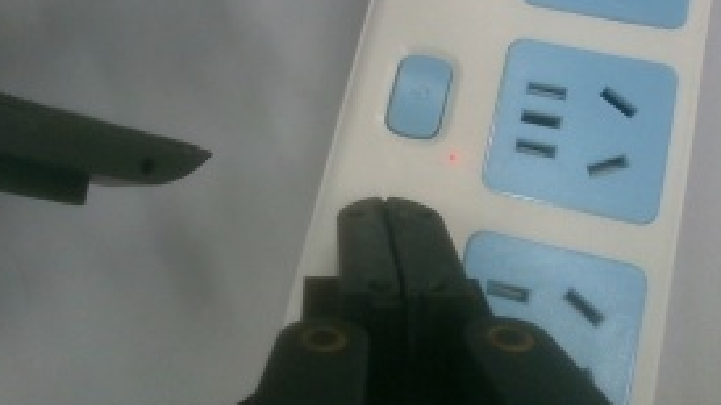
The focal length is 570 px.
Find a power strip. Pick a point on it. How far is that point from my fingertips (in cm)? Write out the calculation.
Where the fingertips would meet: at (378, 251), depth ≈ 11.2 cm
Power strip: at (522, 101), depth ≈ 11.7 cm
Forward = object depth - fingertip depth = 11.7 - 11.2 = 0.5 cm
Right of the fingertips ≈ 3.0 cm
Down from the fingertips ≈ -3.0 cm
Total distance = √(forward² + right² + down²) = √(0.5² + 3.0² + (-3.0)²) = 4.3 cm
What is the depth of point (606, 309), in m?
0.107
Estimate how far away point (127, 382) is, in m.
0.141
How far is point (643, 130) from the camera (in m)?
0.113
